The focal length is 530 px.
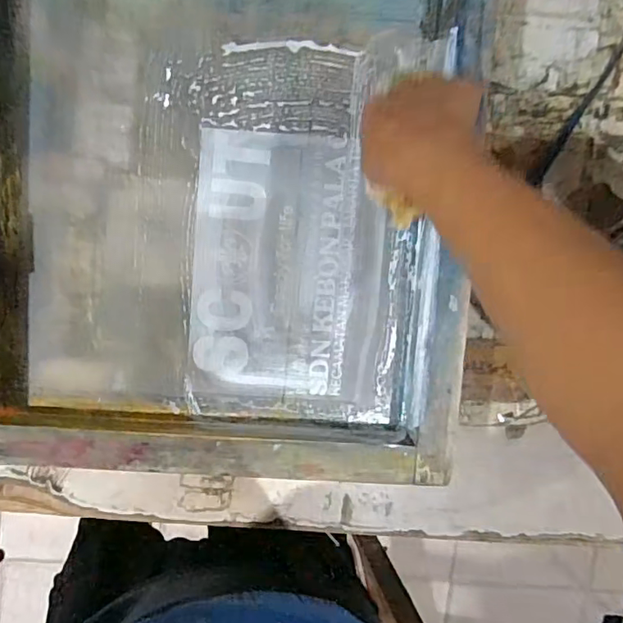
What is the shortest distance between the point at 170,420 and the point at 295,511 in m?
0.17

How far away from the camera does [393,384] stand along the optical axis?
1.820 feet

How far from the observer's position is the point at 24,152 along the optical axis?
0.46m

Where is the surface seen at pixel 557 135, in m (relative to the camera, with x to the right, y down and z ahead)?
(0.238, -0.174, 0.611)

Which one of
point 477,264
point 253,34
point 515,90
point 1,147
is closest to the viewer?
point 477,264

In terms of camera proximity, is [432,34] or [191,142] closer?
[191,142]

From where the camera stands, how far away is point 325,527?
0.57 metres

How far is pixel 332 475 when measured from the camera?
1.663 feet

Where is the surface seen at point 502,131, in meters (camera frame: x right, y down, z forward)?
(0.183, -0.178, 0.599)

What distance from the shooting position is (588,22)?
61.2cm

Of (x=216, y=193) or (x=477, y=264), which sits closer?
(x=477, y=264)

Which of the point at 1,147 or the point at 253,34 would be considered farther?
the point at 253,34

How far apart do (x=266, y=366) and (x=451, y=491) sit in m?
0.25

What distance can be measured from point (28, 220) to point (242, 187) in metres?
0.21

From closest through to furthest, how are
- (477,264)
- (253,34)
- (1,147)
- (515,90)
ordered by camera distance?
(477,264), (1,147), (253,34), (515,90)

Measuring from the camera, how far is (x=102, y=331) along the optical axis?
0.49 metres

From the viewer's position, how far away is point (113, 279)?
494mm

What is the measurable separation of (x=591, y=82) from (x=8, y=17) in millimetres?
567

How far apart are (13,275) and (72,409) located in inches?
5.55

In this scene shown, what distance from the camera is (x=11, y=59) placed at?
453 millimetres

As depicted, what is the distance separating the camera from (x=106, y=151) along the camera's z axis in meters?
0.48

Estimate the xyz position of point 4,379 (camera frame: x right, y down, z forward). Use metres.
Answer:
(-0.293, 0.065, 0.458)

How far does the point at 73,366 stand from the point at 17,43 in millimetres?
299
